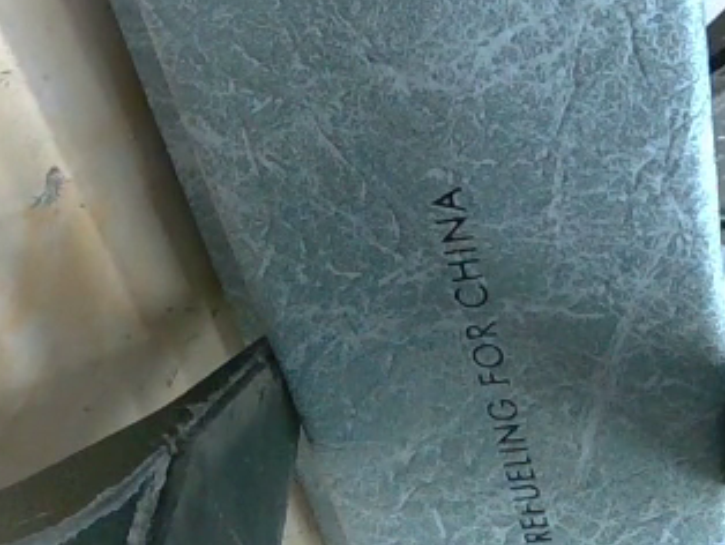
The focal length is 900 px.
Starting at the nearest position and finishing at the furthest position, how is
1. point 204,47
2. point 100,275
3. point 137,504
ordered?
point 137,504
point 204,47
point 100,275

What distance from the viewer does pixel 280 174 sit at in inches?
4.64

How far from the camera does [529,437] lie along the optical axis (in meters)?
0.133

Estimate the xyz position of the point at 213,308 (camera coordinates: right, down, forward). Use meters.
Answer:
(-0.025, 0.006, 0.164)

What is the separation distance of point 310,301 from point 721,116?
93 millimetres

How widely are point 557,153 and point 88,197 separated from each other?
7.1 cm

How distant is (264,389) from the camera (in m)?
0.130

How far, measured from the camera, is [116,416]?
0.473 feet

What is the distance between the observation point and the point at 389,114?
0.362 ft

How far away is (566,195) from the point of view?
0.364 feet

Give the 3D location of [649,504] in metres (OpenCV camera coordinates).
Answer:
(0.045, 0.036, 0.136)

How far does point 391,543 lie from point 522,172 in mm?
71

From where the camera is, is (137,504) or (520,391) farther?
(520,391)

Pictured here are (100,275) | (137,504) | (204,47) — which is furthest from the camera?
(100,275)

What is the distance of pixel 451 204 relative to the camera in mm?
115

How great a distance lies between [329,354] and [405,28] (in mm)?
49

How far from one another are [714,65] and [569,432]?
0.085 metres

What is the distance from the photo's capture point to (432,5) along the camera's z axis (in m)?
0.102

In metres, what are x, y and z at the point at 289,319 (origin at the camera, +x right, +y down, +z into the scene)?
(-0.010, 0.006, 0.129)

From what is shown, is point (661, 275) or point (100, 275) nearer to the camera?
point (661, 275)

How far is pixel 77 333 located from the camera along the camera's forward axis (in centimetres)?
13.8
